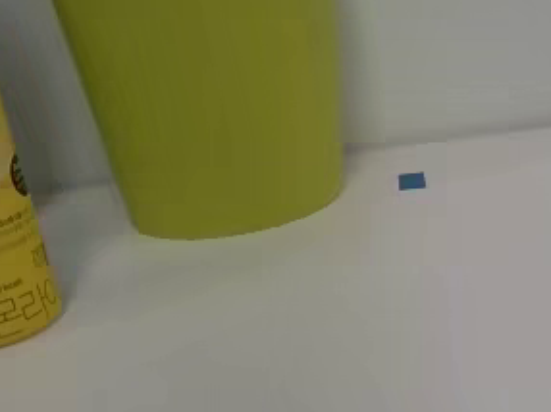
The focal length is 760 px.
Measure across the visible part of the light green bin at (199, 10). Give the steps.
True span ≈ 16.6 cm
Edges: (70, 44), (335, 22)
Span in pixels = sqrt((335 - 70)^2 + (44 - 22)^2) = 266 px
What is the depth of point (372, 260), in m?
0.422
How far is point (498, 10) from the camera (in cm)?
60.6
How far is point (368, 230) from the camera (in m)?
0.468
